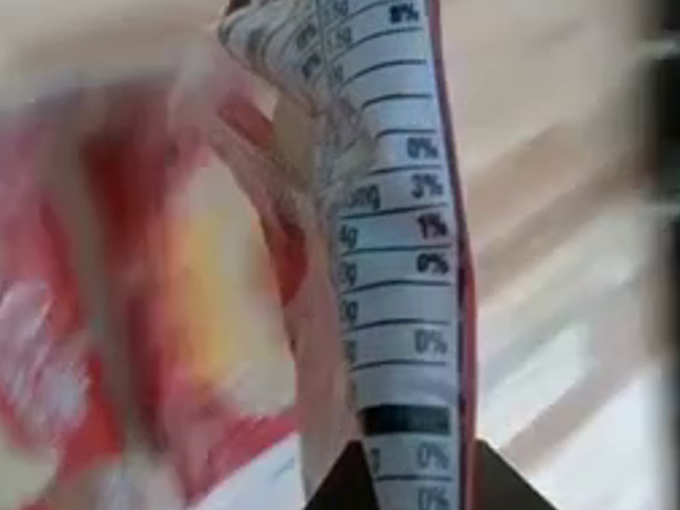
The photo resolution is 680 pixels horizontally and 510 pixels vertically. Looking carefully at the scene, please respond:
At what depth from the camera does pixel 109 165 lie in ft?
0.995

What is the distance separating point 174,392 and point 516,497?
0.244 metres

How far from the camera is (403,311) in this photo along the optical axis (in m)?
0.084

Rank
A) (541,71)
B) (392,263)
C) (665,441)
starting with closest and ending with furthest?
(392,263) → (541,71) → (665,441)

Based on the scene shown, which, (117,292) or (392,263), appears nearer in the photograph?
(392,263)

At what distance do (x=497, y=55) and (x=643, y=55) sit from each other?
134 millimetres

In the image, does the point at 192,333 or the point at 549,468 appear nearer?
the point at 192,333

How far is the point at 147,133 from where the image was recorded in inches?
12.21

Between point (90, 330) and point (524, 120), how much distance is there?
27.3cm

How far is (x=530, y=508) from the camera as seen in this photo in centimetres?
8.1

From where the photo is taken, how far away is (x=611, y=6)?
1.677 ft

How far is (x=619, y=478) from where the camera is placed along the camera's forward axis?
0.640 meters

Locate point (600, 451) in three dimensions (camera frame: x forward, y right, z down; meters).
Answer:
(0.614, 0.182, 0.139)

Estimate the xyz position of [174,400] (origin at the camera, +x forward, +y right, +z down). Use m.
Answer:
(0.314, -0.061, 0.053)

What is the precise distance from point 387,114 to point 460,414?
3.1 cm

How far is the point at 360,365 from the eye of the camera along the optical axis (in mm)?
84

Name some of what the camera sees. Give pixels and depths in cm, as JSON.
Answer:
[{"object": "held bag", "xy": [376, 249], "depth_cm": 8.6}]

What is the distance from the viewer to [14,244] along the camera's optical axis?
0.284 m
